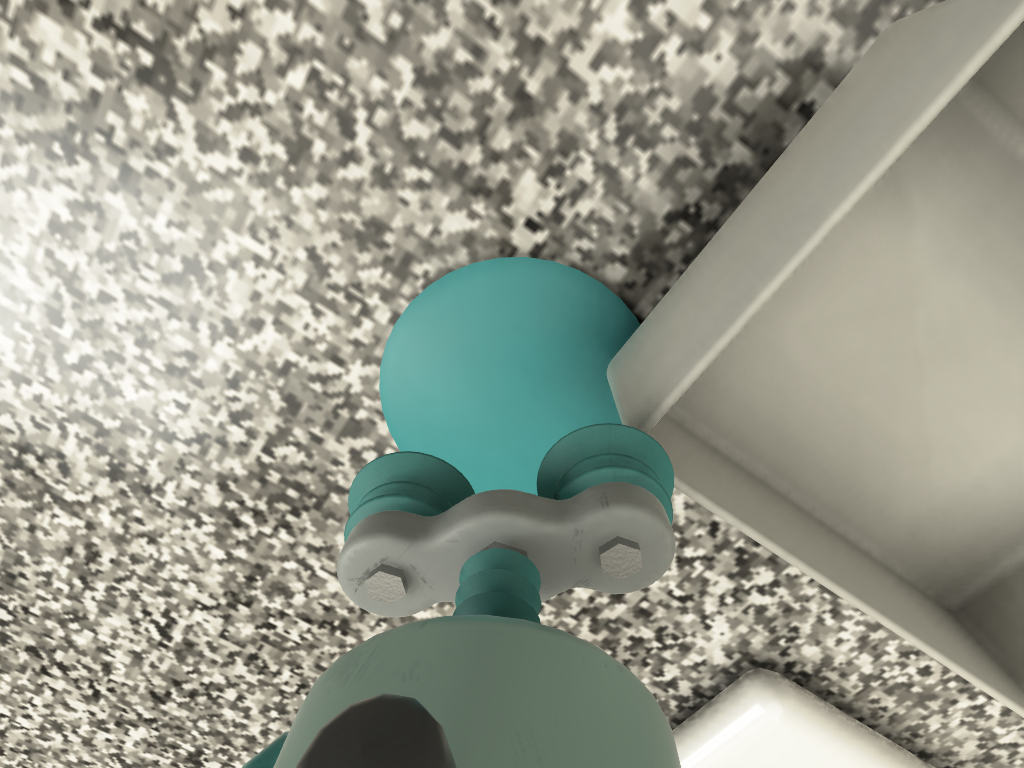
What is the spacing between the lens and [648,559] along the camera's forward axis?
105mm

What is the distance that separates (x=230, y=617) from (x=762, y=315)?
0.936 feet

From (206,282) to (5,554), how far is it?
0.19 metres

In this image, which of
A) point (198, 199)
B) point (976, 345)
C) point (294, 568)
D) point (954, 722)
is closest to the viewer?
point (976, 345)

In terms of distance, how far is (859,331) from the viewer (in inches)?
6.82

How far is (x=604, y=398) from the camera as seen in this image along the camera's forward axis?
0.686 ft

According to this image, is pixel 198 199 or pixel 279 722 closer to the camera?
pixel 198 199

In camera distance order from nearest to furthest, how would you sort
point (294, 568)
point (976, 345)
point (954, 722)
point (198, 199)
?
point (976, 345), point (198, 199), point (294, 568), point (954, 722)

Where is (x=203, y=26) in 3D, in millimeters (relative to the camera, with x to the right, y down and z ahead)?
(-100, -116, 173)

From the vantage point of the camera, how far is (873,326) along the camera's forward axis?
0.566 ft

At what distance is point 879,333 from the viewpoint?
17.3 centimetres

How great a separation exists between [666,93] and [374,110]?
9.8cm

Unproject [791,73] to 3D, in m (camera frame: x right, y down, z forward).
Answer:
(0.090, -0.100, 0.171)

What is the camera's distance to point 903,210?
0.521 feet

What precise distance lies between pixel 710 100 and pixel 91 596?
35.9cm

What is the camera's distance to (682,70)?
172 millimetres

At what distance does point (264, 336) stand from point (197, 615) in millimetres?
163

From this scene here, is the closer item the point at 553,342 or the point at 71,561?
the point at 553,342

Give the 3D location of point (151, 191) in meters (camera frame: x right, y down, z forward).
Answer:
(-0.131, -0.070, 0.193)

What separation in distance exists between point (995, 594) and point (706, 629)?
114 millimetres

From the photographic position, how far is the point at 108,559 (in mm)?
261

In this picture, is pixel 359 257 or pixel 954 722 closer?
pixel 359 257

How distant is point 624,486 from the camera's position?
0.352ft
